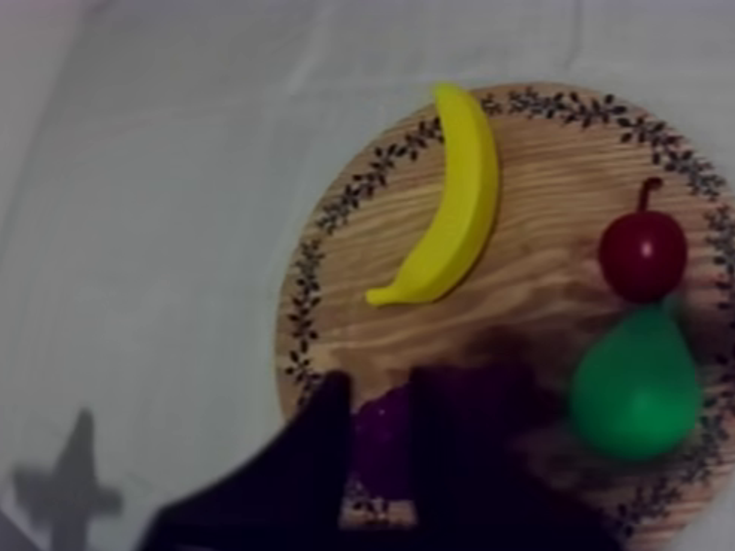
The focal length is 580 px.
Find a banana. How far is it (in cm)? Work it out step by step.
Pixel: (442, 256)
Edge pixels: (414, 303), (480, 107)
Span in pixels = √((480 - 414)² + (303 - 107)²) = 207 px
Actual span ≈ 12.6 cm
Depth = focal length × actual span / span in pixels = 580 × 12.6 / 207 = 35.3 cm
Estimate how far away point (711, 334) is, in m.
0.276
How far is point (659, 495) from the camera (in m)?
0.267
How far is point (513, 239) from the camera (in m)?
0.347
